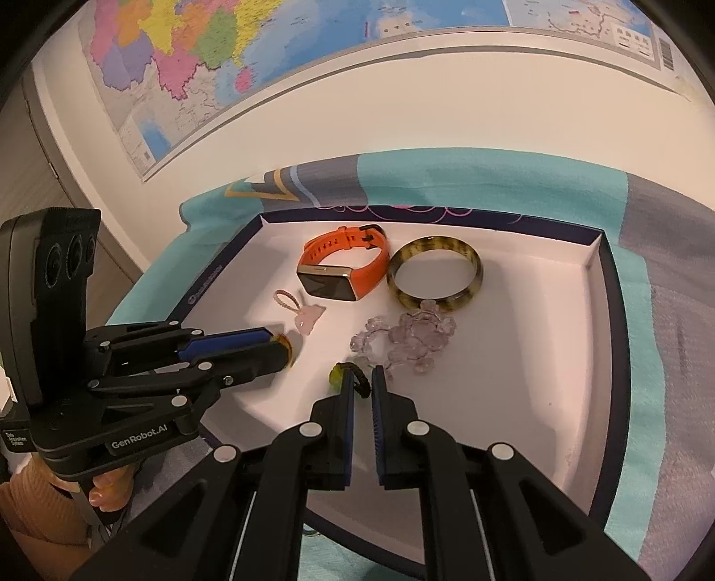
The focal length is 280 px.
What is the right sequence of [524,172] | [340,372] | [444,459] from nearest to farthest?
[444,459] < [340,372] < [524,172]

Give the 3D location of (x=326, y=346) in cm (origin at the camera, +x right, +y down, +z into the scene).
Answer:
(-1.9, 2.2, 16.5)

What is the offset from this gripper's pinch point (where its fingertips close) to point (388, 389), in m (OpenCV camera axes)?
(0.014, 0.004, 0.006)

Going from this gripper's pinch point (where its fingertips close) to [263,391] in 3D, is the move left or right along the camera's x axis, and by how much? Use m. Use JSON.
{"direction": "left", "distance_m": 0.060}

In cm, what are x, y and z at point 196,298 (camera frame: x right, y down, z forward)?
(-14.6, -1.0, 21.6)

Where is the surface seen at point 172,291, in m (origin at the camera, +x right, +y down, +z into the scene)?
(-0.241, -0.023, 0.297)

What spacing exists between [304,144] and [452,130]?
16.5cm

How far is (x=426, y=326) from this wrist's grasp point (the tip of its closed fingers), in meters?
0.04

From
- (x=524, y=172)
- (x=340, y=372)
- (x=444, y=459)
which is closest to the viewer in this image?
(x=444, y=459)

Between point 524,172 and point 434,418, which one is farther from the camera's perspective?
point 524,172

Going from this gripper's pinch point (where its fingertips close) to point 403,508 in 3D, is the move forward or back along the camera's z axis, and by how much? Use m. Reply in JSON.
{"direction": "back", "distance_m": 0.034}

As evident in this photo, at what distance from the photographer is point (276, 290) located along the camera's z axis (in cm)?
21.0

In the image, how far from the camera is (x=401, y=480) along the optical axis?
0.07 m

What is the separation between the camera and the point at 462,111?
0.17 m

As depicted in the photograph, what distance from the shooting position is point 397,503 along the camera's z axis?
98 millimetres

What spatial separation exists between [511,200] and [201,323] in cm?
28.2

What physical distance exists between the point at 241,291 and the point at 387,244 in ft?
0.43

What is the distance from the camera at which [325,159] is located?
0.899ft

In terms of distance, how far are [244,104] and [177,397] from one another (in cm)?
33.0

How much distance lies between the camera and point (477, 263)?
15.5 cm

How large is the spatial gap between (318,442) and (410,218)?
16.0 centimetres

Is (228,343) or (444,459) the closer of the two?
(444,459)

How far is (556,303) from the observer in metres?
0.13

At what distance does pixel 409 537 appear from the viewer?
0.09 meters

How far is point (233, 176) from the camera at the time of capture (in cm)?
35.8

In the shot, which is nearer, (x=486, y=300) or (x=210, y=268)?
(x=486, y=300)

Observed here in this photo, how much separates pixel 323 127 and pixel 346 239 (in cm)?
14.4
